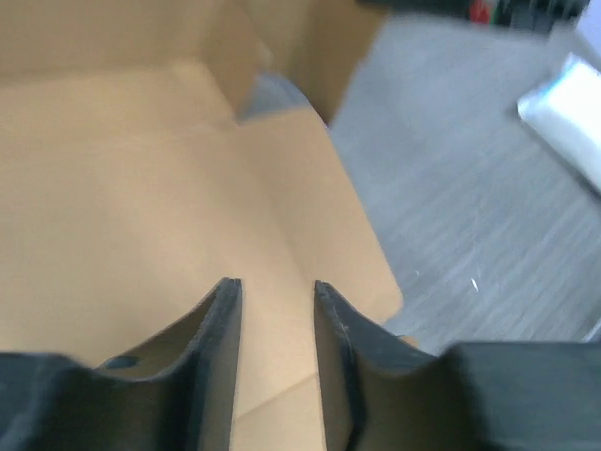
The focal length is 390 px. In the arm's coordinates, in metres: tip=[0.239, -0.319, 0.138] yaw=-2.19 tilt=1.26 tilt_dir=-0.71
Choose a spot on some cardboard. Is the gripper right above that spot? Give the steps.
Cardboard: at (121, 192)
Going straight down, the gripper lands at: (227, 332)
Gap right in the image: about -0.076 m
Gap up in the image: about 0.087 m
Image right, in the arm's axes = (cos(yaw), sin(yaw)) = (cos(-2.19), sin(-2.19)) = (-0.580, -0.814)
Image up, in the arm's axes = (-sin(yaw), cos(yaw)) = (0.814, -0.580)
Move = gap right * image right + gap up * image up = -0.076 * (-0.580, -0.814) + 0.087 * (0.814, -0.580) = (0.115, 0.011) m
New position = tip + move = (0.239, -0.319) + (0.115, 0.011) = (0.354, -0.308) m
Length of the move = sqrt(0.115^2 + 0.011^2) = 0.116 m
Lined up (within 0.02 m)? 0.116 >= 0.02, so no
